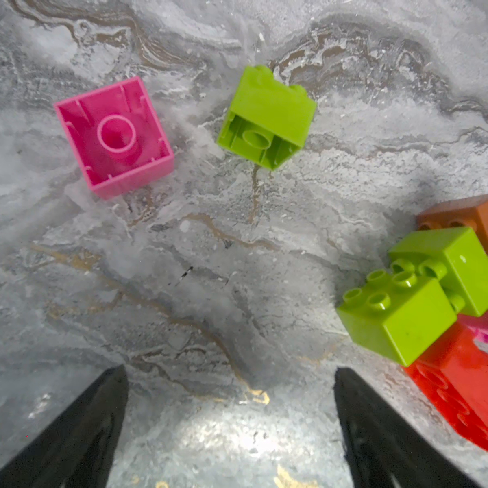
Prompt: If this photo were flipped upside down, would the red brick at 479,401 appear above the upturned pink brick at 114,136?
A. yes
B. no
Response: A

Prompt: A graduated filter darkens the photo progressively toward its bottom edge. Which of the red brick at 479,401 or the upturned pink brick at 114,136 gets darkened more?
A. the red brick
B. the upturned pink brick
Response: A

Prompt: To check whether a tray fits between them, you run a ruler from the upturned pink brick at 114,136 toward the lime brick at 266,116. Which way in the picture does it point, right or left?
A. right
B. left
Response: A

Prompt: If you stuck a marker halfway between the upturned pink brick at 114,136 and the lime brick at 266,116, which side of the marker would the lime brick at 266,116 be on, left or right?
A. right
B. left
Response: A

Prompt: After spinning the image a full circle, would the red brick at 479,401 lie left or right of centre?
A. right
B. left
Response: A

